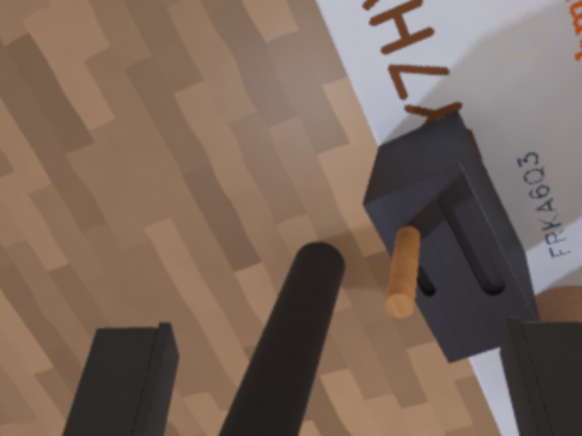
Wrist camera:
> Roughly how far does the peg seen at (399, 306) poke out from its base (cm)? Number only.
6
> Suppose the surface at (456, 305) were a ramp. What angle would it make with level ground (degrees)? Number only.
0
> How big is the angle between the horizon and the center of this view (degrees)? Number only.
62
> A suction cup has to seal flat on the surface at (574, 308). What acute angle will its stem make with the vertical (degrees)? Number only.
88
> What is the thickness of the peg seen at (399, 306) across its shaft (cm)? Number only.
1
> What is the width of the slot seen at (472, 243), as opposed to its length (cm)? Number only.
1
